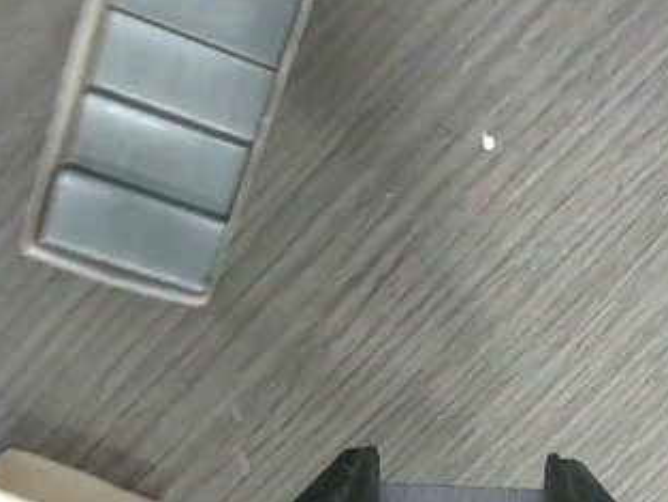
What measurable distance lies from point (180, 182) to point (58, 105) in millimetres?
24

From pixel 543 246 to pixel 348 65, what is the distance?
0.05 m

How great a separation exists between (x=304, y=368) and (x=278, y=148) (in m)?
0.04

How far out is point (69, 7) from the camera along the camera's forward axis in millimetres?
161

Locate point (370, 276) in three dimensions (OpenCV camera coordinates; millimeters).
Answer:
(7, 5, 174)

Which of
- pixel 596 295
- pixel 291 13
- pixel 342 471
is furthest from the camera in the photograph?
pixel 596 295

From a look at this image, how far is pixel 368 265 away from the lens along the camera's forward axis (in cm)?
17.3

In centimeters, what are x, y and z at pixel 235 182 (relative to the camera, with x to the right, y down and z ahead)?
(-1.6, -1.1, 16.1)

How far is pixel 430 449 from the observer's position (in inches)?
7.23

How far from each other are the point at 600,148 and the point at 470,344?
0.147ft

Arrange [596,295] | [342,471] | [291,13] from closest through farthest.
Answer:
[342,471]
[291,13]
[596,295]

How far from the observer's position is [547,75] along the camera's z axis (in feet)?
0.54

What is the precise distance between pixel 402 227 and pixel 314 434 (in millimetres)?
45

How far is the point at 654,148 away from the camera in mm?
169

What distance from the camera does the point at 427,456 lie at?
0.604 feet

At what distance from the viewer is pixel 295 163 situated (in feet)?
0.55

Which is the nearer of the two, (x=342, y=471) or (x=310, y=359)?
(x=342, y=471)

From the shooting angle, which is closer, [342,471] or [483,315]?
[342,471]

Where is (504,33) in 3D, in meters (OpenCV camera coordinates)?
(0.030, -0.038, 0.163)

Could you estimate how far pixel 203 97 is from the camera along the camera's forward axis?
0.16 metres

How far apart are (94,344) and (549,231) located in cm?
8.7

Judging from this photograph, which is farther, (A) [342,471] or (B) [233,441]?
(B) [233,441]

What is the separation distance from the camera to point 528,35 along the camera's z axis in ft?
0.54
